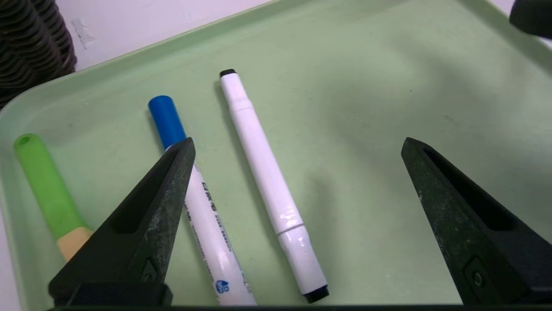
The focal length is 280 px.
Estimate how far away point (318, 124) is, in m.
0.196
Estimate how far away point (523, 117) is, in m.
0.203
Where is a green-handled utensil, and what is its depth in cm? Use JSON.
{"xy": [45, 188], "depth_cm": 15.8}
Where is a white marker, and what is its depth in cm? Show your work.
Location: (269, 186)
Edges: (259, 190), (284, 179)
Size in pixels = √((284 - 259)² + (190 - 179)²) = 27 px
True size ≈ 1.6 cm
Distance = focal length × true size / size in pixels = 280 × 1.6 / 27 = 16.6 cm
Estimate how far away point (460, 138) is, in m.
0.195
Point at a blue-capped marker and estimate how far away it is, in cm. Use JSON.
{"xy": [202, 203], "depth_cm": 15.6}
